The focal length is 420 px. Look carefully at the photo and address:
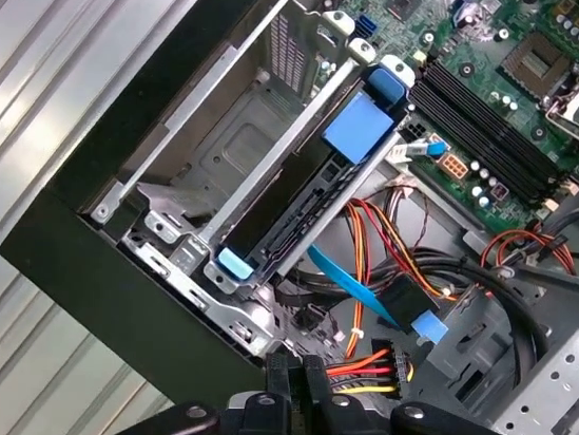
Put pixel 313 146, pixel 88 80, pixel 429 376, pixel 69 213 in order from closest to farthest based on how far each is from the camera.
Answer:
pixel 69 213 → pixel 313 146 → pixel 429 376 → pixel 88 80

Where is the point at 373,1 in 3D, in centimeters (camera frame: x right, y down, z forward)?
(6.6, -16.9, 32.4)

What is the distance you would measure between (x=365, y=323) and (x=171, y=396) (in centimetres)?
21.0

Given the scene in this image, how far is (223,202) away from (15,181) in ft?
0.592

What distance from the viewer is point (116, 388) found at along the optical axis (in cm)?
35.1

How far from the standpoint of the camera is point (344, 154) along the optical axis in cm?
18.9

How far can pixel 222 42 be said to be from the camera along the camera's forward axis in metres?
0.171

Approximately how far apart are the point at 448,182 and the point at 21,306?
0.371 meters

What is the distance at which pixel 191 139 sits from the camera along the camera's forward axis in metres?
0.299

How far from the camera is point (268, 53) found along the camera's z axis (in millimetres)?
284

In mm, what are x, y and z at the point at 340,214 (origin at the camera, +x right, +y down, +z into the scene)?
(40, -2, 334)

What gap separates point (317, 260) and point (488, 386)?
19.1 cm

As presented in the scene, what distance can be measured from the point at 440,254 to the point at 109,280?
0.224 m

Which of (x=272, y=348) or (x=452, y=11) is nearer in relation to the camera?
(x=272, y=348)

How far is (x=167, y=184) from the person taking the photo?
32.7 cm

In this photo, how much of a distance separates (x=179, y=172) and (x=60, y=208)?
171 millimetres

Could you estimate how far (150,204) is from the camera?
0.188m

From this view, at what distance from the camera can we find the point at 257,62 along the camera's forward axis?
1.012 ft

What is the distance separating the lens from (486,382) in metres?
0.332

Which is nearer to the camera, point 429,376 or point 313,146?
point 313,146

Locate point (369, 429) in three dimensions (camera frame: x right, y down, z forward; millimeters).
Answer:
(18, 47, 93)

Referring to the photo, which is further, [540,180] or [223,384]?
[540,180]

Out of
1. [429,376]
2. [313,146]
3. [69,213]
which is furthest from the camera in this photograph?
[429,376]
